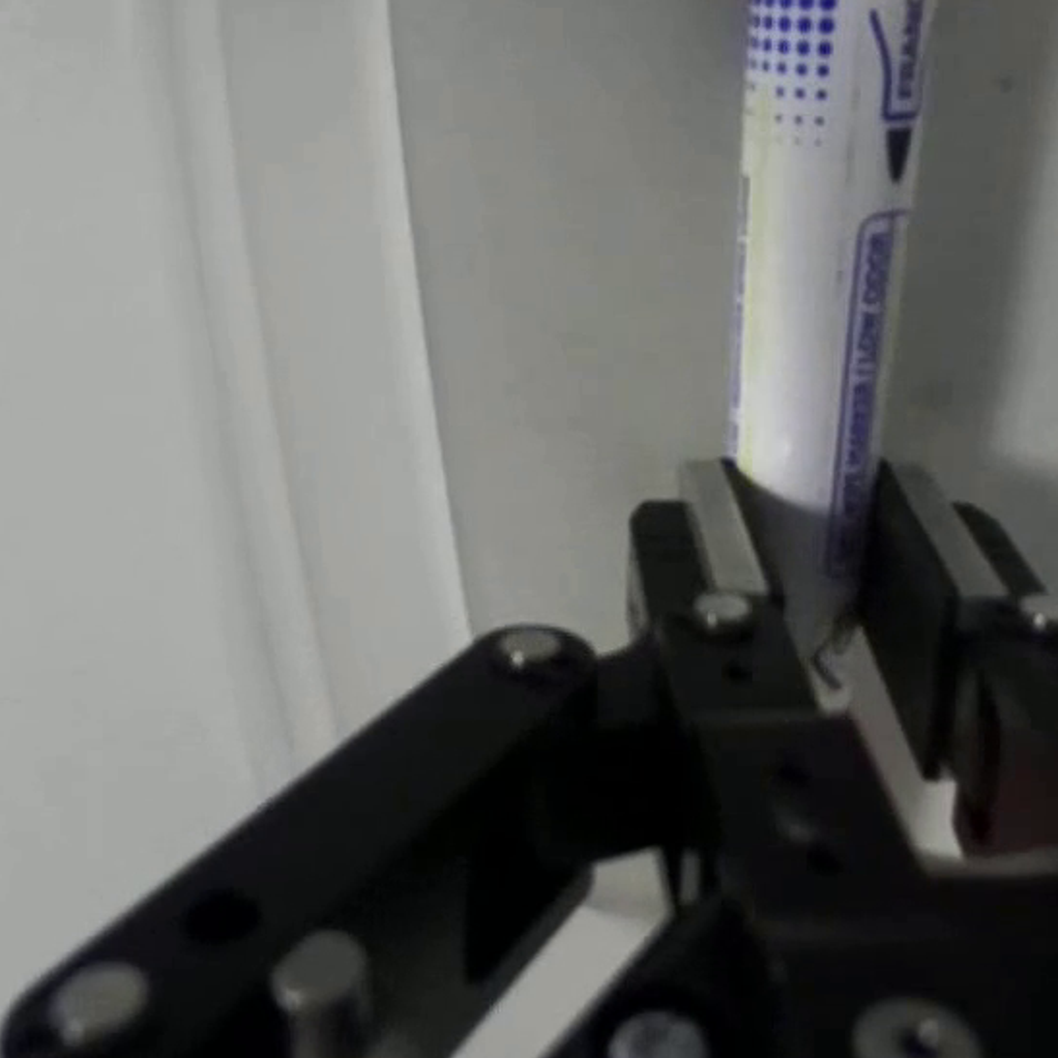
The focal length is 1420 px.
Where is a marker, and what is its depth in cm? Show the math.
Pixel: (828, 204)
Endpoints: (736, 258), (901, 272)
Apparent size = sqrt((901 - 736)^2 + (272 - 258)^2) = 166 px
True size ≈ 1.8 cm
Distance = focal length * true size / apparent size = 1420 * 1.8 / 166 = 15.4 cm
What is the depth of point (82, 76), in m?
0.170
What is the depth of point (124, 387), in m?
0.182
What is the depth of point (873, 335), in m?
0.157
